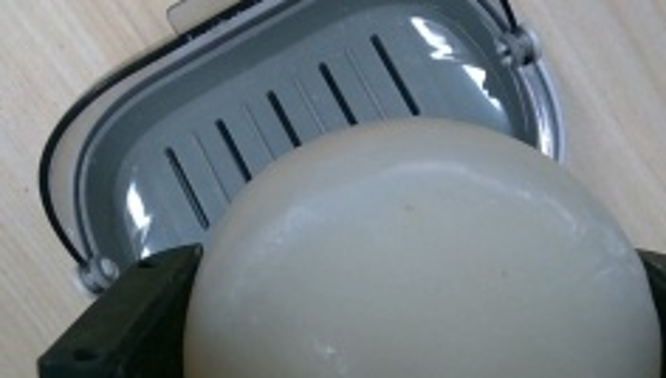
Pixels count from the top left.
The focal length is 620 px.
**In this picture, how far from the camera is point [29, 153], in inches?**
I'd estimate 8.1 in.

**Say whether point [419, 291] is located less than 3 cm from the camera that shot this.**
no

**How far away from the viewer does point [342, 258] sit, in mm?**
Approximately 74 mm.

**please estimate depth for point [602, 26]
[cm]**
It's roughly 20.3 cm from the lens.

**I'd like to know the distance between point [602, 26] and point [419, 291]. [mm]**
Approximately 165 mm.

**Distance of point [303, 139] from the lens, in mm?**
Roughly 199 mm from the viewpoint.

